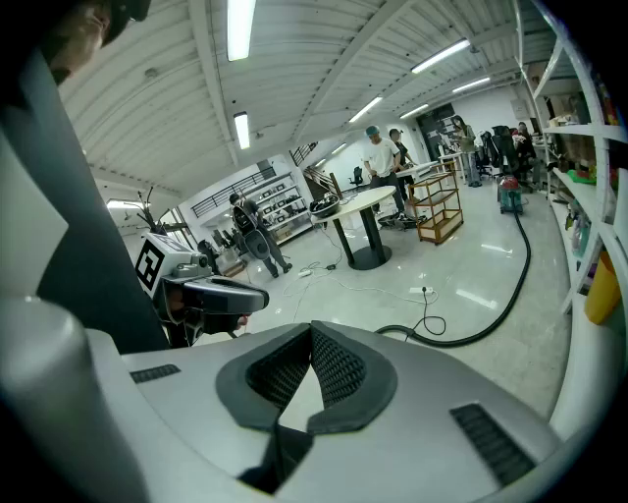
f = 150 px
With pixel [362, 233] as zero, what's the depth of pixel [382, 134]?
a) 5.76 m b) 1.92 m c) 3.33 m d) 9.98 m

b

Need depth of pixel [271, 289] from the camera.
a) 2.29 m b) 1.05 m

a

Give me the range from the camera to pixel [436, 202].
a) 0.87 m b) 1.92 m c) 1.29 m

c

